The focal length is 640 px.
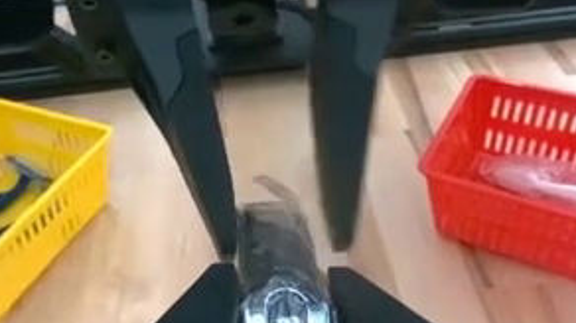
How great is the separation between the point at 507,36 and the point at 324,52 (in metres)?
0.47

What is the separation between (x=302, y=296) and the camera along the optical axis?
0.10 m

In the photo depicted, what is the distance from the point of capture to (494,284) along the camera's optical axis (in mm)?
375

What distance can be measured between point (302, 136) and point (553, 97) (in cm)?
17.2

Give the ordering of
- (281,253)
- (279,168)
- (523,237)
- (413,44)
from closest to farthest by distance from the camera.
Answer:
(281,253)
(523,237)
(279,168)
(413,44)

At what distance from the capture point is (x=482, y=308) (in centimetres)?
36.2

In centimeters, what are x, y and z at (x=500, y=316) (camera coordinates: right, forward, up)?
(11.5, 35.8, -8.5)

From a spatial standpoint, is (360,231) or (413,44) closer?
(360,231)

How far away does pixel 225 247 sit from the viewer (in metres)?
0.14

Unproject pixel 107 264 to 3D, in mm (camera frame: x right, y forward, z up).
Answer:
(-115, 395, -66)

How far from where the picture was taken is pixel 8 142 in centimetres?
45.1

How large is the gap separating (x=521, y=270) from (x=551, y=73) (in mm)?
222

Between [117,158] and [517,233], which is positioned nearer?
[517,233]

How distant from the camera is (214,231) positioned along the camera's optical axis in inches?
5.40

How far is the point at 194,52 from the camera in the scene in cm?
14.7

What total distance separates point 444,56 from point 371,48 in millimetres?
436

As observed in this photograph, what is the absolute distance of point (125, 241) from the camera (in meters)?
0.41

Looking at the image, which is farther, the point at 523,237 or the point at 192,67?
the point at 523,237

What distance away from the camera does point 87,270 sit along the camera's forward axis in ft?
1.28

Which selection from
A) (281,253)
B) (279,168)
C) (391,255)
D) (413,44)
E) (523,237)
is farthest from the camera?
(413,44)

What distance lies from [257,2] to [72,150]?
272 millimetres

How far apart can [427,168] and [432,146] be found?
2.0cm

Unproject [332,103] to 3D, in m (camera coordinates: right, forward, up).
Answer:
(0.010, 0.149, 0.013)
